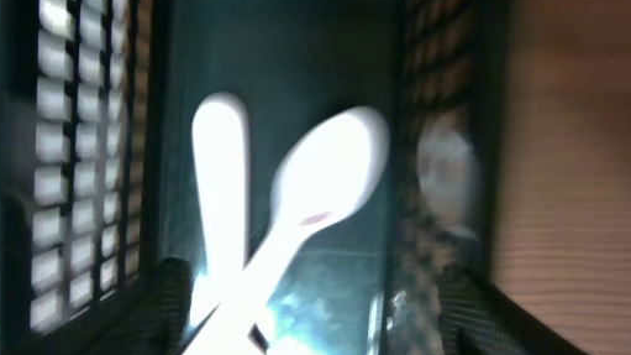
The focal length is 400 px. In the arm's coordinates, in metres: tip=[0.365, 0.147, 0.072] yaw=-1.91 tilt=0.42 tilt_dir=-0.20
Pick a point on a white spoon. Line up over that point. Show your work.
White spoon: at (326, 178)
Going straight down, the gripper lands at: (324, 226)
Gap right in the picture: about 0.000 m
Gap up in the picture: about 0.020 m
Picture right, in the arm's axes = (cos(yaw), sin(yaw)) = (cos(-1.91), sin(-1.91)) = (-0.333, -0.943)
Picture up, in the arm's axes = (-sin(yaw), cos(yaw)) = (0.943, -0.333)
Move = gap right * picture right + gap up * picture up = 0.000 * (-0.333, -0.943) + 0.020 * (0.943, -0.333) = (0.019, -0.007) m
Target = tip + move = (0.365, 0.147) + (0.019, -0.007) = (0.384, 0.140) m
Length of the move = sqrt(0.019^2 + (-0.007)^2) = 0.02025 m
Lined up before the move (within 0.02 m)? 0.02025 >= 0.02, so no
